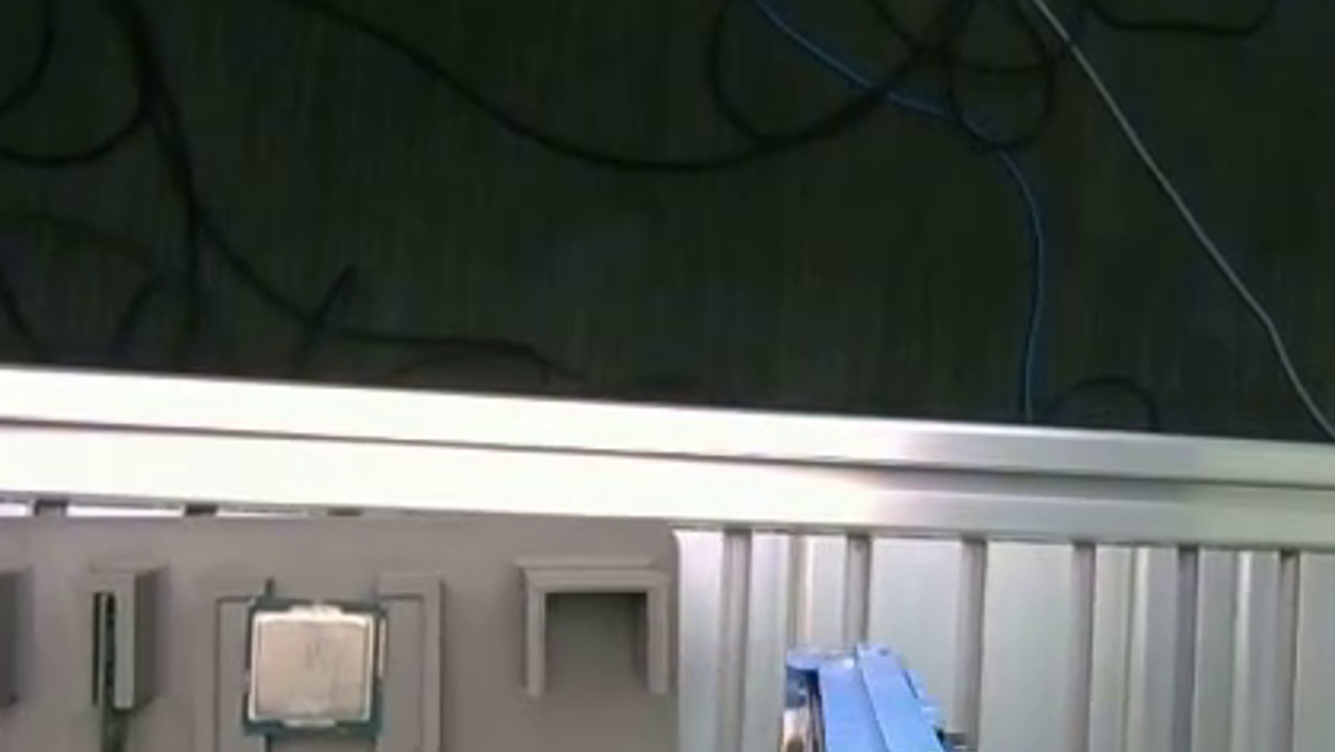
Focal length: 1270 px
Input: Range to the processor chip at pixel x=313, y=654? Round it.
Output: roughly 35 cm
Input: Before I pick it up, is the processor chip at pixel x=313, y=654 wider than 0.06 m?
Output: no
